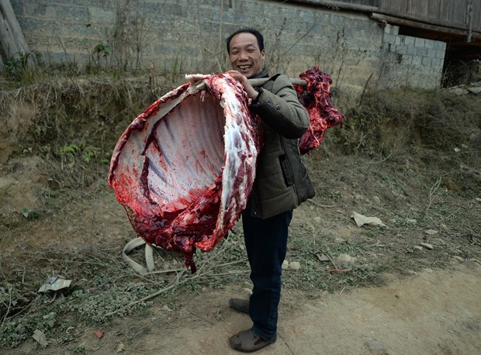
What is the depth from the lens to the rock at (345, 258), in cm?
348.6
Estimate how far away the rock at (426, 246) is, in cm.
388.7
